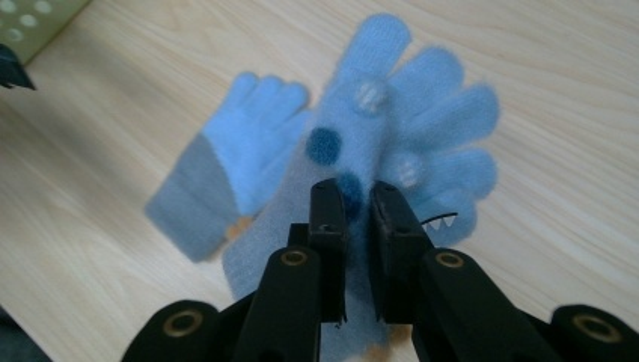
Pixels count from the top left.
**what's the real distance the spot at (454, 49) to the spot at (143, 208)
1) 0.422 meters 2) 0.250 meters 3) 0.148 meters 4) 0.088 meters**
2

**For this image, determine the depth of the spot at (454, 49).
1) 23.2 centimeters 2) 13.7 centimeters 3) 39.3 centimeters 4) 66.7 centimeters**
1

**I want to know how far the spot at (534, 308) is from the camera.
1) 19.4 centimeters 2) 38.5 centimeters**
1

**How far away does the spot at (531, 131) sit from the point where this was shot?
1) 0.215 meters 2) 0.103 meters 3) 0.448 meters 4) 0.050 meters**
1

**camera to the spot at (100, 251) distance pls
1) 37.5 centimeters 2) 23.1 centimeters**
2

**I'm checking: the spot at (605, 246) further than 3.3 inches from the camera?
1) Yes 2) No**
1

